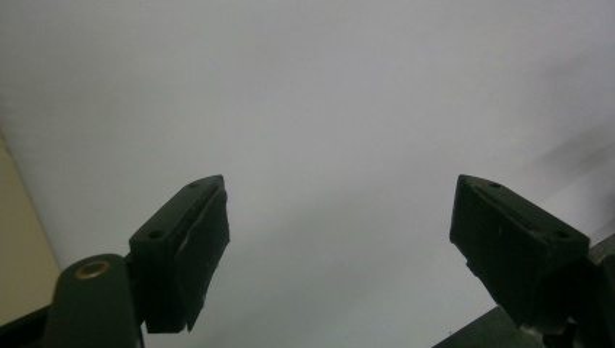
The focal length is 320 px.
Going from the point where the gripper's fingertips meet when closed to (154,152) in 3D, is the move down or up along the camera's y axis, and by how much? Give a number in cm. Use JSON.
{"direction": "up", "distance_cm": 2.3}

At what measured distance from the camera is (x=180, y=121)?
230 mm

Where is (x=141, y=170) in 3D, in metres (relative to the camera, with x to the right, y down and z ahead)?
(-0.117, -0.003, 0.221)

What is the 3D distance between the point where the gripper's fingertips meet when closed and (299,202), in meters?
0.142

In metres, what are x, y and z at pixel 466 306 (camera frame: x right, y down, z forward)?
(0.151, 0.126, 0.298)

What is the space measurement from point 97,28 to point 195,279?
22.4 centimetres

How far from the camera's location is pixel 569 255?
65mm

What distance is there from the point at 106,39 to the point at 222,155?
112 millimetres

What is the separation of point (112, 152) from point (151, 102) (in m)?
0.044

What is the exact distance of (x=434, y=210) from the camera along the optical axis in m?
0.292

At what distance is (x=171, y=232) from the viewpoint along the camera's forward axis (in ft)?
0.221

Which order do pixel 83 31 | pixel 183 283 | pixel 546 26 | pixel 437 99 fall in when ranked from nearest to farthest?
pixel 183 283
pixel 83 31
pixel 437 99
pixel 546 26

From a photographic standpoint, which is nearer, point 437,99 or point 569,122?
point 437,99

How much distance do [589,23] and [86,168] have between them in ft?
1.736

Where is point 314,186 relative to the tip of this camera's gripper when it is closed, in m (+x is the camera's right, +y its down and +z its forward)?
(-0.004, 0.002, 0.145)

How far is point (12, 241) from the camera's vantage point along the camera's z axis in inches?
7.41

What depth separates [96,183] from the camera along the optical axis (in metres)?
0.212

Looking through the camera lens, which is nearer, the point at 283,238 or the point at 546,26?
the point at 283,238

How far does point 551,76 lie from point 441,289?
26.6 centimetres

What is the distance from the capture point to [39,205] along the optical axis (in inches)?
7.96

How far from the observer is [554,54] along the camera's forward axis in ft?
1.141

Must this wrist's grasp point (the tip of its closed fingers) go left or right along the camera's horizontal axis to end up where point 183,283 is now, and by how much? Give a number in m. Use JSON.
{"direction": "left", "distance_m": 0.037}

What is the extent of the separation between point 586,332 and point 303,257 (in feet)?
0.658

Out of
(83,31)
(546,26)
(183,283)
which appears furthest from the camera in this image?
(546,26)

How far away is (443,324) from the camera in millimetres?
289

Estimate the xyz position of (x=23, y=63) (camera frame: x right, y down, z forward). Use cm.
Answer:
(-18.5, -7.2, 20.3)

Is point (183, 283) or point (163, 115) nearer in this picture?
point (183, 283)
